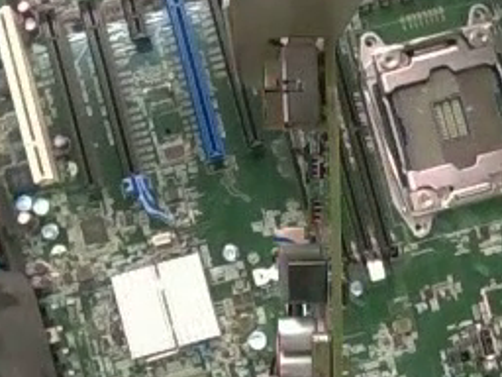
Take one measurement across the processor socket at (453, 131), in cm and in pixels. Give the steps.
Physical span ≈ 8.2 cm
Edges: (428, 37), (472, 200)
Span in the image = sqrt((472 - 428)^2 + (200 - 37)^2) = 169 px
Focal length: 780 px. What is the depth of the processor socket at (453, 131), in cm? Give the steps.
Distance = focal length * physical span / span in the image = 780 * 8.2 / 169 = 37.8 cm
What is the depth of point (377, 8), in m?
0.38
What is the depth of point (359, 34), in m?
0.38
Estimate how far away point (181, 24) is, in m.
0.38
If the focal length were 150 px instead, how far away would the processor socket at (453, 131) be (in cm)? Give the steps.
Distance = focal length * physical span / span in the image = 150 * 8.2 / 169 = 7.3 cm
